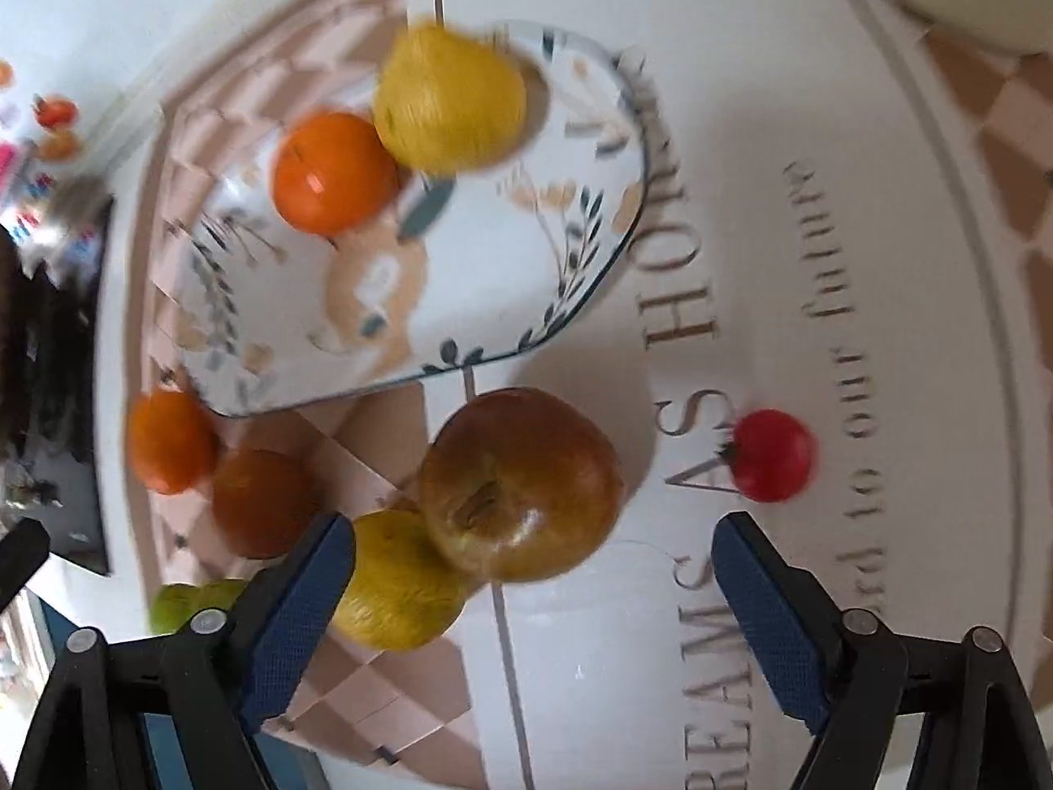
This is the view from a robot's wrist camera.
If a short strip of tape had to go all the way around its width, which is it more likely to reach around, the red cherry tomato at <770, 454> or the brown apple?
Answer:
The red cherry tomato.
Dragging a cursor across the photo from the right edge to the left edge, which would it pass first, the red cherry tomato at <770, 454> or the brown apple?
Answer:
The red cherry tomato.
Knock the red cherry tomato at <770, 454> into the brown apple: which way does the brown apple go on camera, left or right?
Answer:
Left.
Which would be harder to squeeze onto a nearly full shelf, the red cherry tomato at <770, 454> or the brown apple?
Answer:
The brown apple.
